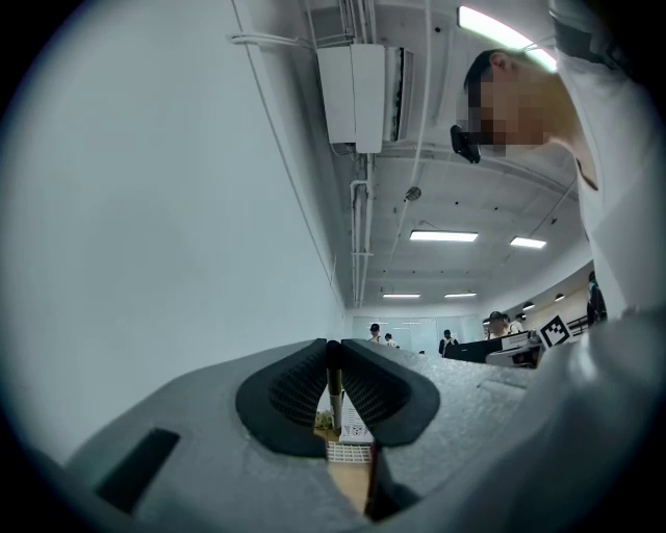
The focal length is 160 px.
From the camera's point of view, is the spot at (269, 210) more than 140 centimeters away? No.
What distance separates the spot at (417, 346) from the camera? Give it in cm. 444.3 centimeters.
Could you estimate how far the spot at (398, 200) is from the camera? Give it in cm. 272.4 centimeters.
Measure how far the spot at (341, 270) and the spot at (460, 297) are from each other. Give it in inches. 190.1 inches.
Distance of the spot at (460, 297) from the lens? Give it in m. 4.872 meters.
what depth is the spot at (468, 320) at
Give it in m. 4.407 meters.
